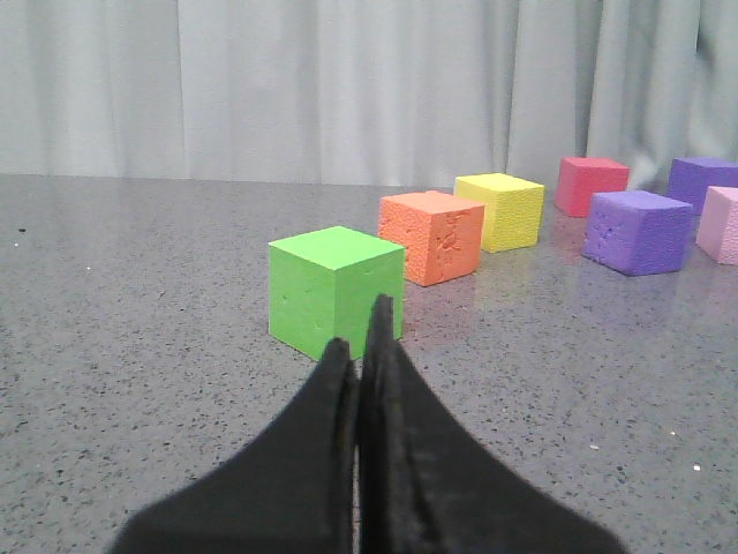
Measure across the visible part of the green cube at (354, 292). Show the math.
Actual span ≈ 8.2 cm
Edges: (269, 292), (403, 292)
Apparent span = 403 − 269 = 134 px
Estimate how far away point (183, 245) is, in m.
0.520
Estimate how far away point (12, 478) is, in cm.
23.4
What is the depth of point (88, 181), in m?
0.747
